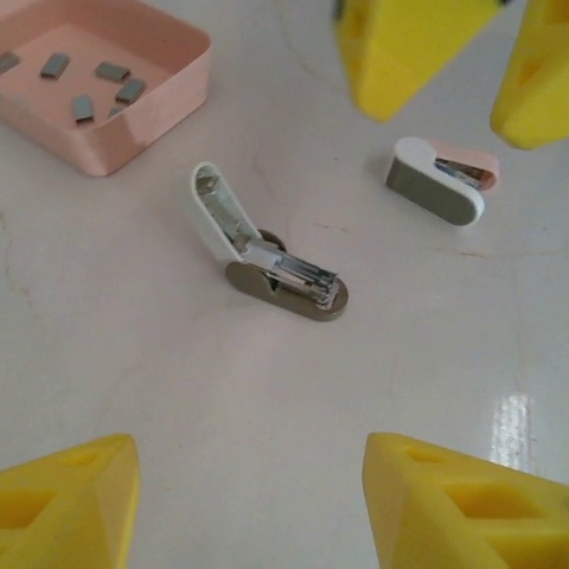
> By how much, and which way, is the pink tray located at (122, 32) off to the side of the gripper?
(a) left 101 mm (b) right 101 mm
(a) left 101 mm
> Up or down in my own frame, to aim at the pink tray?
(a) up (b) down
(a) up
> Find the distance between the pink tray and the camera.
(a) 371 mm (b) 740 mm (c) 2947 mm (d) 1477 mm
(a) 371 mm
